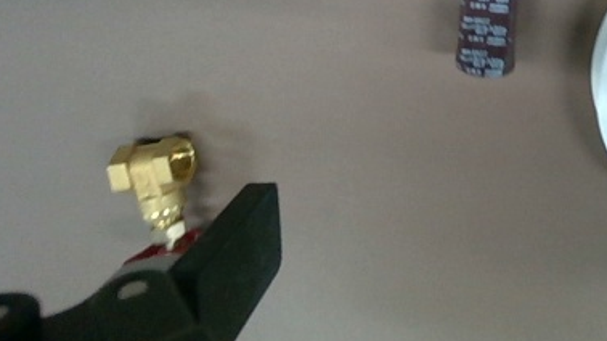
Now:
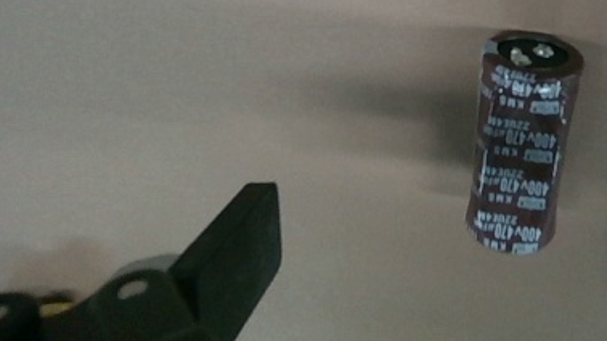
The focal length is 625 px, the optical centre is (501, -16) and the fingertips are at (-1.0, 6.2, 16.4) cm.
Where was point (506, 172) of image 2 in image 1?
[479, 20]
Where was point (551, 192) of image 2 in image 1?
[509, 34]
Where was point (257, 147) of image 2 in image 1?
[317, 24]
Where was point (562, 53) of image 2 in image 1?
out of view
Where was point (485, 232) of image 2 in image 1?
[467, 63]
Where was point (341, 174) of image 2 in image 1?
[372, 40]
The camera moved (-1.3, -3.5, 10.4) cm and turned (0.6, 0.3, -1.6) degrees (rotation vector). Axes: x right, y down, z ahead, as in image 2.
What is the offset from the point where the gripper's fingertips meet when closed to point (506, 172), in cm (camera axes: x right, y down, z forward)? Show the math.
Same point in image 1: (479, 20)
Lens distortion: small
Without the rotation = (479, 20) rotated by (-0.6, -0.3, 1.6) degrees = (475, 26)
Shift in y = 26 − 172 = -146 px
Pixels from centre = 26 − (-16) = 42 px
Depth = (focal length × move down − pixels from centre × move ahead) ÷ shift = (625 × (-3.5) − 42 × 10.4) ÷ (-146) = (-2187.5 − 436.8) ÷ (-146) = -2624.3 ÷ (-146) = 18.0 cm
Right of the camera = (x − centre x) × depth ÷ focal length = (506 − 501) × 18.0 ÷ 625 = 0.1 cm
Down from the camera = (y − centre y) × depth ÷ focal length = (172 − (-16)) × 18.0 ÷ 625 = 5.4 cm
Offset = (right, down, depth) − fingertips = (0.1, 5.4, 18.0) − (-1.0, 6.2, 16.4) = (1.1, -0.8, 1.6) cm
Is that point where the fingertips would close? no
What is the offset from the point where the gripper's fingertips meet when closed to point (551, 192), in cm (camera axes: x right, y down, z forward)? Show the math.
Same point in image 1: (509, 34)
Lens distortion: small
Without the rotation = (509, 34) rotated by (-0.6, -0.3, 1.6) degrees = (504, 41)
Shift in y = 41 − 192 = -151 px
Pixels from centre = 41 − (-16) = 57 px
Depth = (focal length × move down − pixels from centre × move ahead) ÷ shift = (625 × (-3.5) − 57 × 10.4) ÷ (-151) = (-2187.5 − 592.8) ÷ (-151) = -2780.3 ÷ (-151) = 18.4 cm
Right of the camera = (x − centre x) × depth ÷ focal length = (551 − 501) × 18.4 ÷ 625 = 1.5 cm
Down from the camera = (y − centre y) × depth ÷ focal length = (192 − (-16)) × 18.4 ÷ 625 = 6.1 cm
Offset = (right, down, depth) − fingertips = (1.5, 6.1, 18.4) − (-1.0, 6.2, 16.4) = (2.5, -0.1, 2.0) cm
Is that point where the fingertips would close? no
